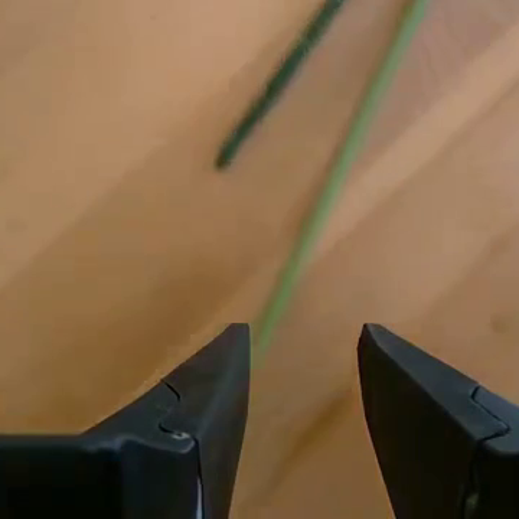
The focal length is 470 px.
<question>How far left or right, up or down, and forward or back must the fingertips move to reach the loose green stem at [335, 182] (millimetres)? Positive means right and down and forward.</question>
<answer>(12, -30, 47)</answer>
